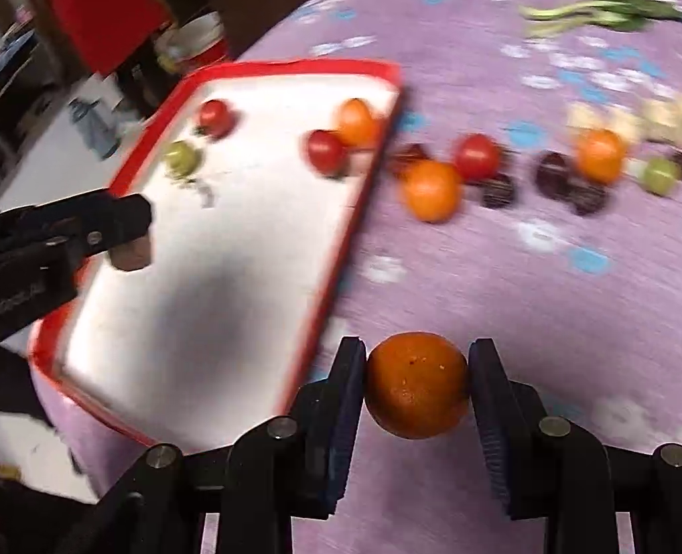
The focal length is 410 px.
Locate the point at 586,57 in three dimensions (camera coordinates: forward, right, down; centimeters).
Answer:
(27.4, 20.8, -19.1)

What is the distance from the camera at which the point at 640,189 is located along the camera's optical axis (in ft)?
0.676

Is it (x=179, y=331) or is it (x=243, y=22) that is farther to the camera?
(x=243, y=22)

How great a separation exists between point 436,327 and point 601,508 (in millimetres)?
159

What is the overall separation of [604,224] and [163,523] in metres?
0.247

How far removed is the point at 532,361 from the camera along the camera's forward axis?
0.185 meters

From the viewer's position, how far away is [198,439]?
0.211 m

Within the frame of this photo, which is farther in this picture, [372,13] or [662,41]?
[372,13]

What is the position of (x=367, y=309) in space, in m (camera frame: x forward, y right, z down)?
(0.225, 0.014, 0.018)

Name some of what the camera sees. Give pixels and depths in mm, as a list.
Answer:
- small orange fruit (417, 384): 112 mm

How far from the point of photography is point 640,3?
0.279m

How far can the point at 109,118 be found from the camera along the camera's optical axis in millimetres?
1840

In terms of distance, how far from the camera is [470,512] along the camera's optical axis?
16.0 cm

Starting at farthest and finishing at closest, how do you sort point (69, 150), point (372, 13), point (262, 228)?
point (69, 150)
point (372, 13)
point (262, 228)

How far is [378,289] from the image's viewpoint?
22.9 cm

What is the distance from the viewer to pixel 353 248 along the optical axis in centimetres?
24.6

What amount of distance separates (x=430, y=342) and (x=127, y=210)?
132mm

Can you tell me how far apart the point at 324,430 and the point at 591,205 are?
20.1cm
